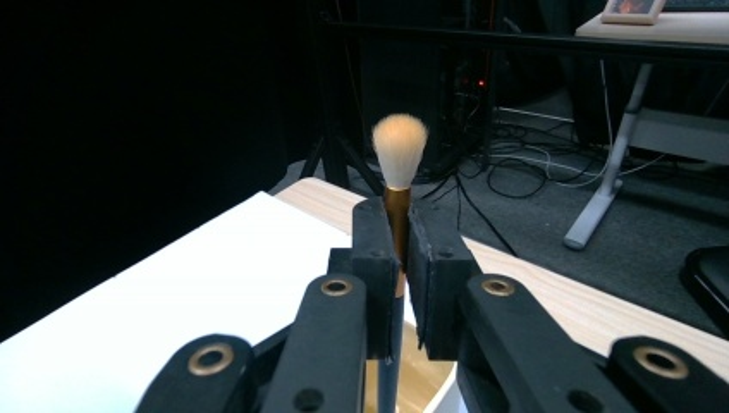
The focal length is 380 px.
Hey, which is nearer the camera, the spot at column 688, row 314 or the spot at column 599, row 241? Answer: The spot at column 688, row 314.
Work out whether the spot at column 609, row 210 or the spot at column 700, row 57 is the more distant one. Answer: The spot at column 609, row 210.
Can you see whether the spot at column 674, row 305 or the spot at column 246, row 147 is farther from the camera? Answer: The spot at column 246, row 147.
